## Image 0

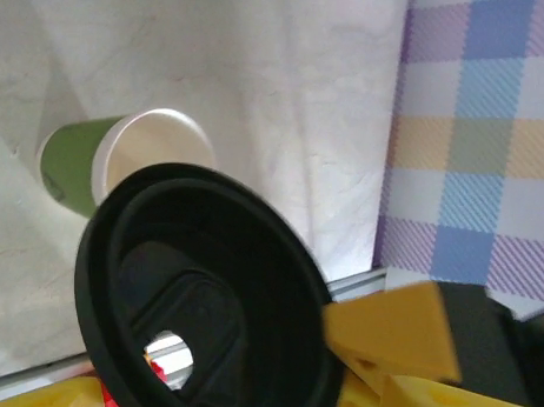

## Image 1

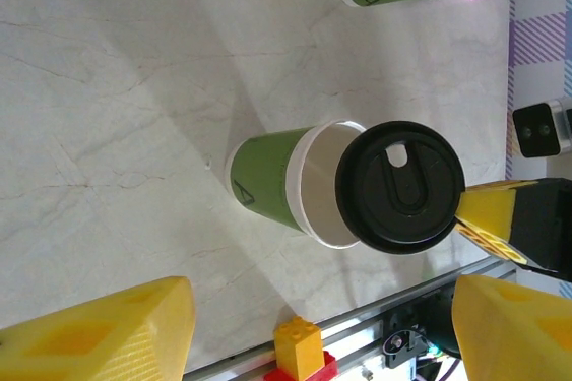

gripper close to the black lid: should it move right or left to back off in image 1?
Left.
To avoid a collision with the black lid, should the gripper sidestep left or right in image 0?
Right.
